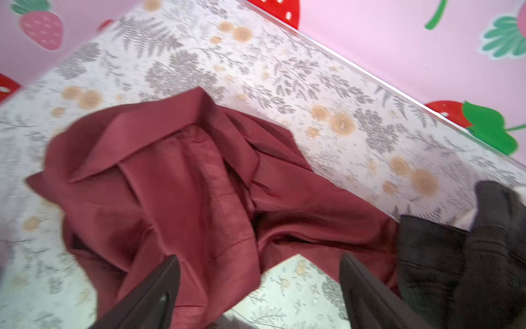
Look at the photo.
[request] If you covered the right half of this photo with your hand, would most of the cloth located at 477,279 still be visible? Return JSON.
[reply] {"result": "no"}
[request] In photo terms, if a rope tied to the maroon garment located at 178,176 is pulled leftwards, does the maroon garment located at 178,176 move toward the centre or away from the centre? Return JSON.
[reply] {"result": "away from the centre"}
